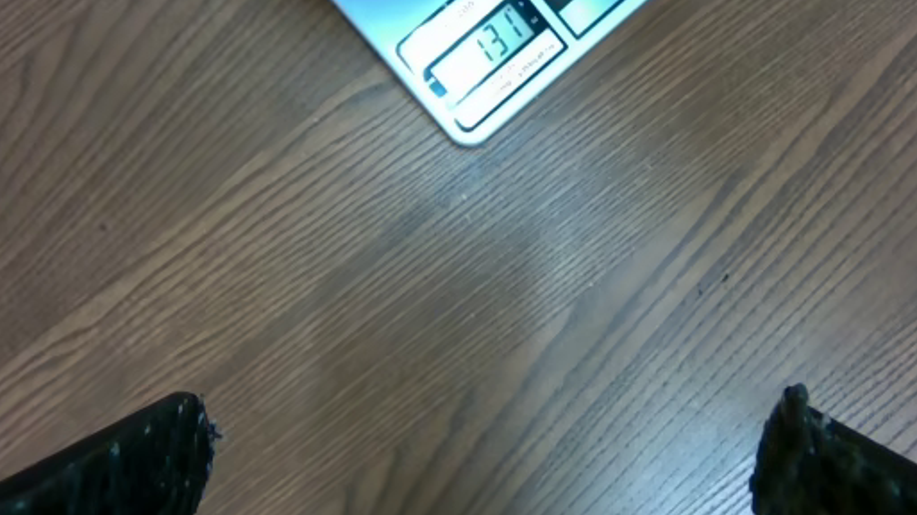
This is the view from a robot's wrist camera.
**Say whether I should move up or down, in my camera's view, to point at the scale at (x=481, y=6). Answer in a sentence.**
For the fingers to point right at the scale, the wrist-cam view says move up.

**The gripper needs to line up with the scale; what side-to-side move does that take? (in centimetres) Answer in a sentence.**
Taken left-right from the claw, the scale is located 0.6cm left.

